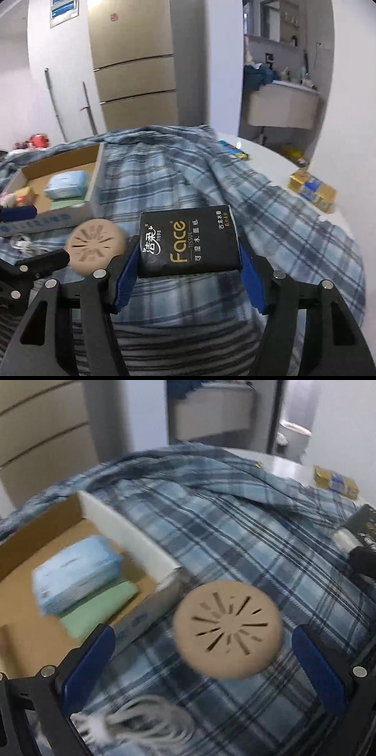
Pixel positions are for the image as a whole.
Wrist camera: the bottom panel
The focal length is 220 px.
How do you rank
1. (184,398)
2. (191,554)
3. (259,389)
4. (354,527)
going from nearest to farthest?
(354,527), (191,554), (184,398), (259,389)

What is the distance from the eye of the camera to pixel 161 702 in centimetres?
12.9

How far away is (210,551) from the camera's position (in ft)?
0.71

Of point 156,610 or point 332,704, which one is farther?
point 156,610

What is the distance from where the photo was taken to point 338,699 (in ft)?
0.17

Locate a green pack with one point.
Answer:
[99, 608]

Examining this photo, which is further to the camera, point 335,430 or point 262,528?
point 335,430

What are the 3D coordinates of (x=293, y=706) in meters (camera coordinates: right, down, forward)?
(0.074, 0.102, 0.119)

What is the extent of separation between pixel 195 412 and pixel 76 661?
153.8 cm

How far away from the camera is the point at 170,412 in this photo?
1156mm

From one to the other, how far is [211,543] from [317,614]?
0.420 feet

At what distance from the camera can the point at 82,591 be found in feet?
0.53

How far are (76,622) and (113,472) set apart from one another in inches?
9.53

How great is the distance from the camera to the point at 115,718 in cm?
10.9

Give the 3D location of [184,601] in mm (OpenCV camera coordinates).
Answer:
(-3, 25, 160)

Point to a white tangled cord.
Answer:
(134, 721)

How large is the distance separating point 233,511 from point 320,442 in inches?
13.28

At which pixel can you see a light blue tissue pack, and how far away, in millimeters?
(75, 577), 155 millimeters

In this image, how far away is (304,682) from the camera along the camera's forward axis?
0.13 m

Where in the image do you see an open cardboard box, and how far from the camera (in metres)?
(106,518), 0.212 metres

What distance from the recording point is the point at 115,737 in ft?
0.34
